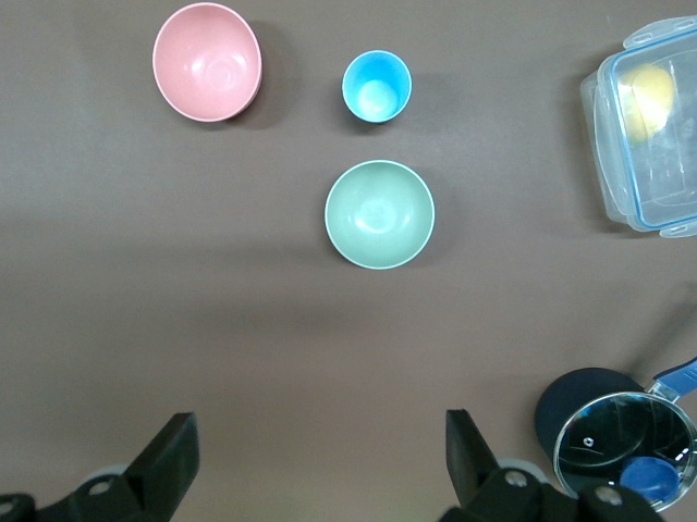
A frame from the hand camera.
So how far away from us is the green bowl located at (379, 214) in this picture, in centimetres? ~56.4 centimetres
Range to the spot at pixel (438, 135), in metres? ~0.553 metres
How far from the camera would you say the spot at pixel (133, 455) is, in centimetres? ~66.2 centimetres
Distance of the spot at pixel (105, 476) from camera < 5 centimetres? no
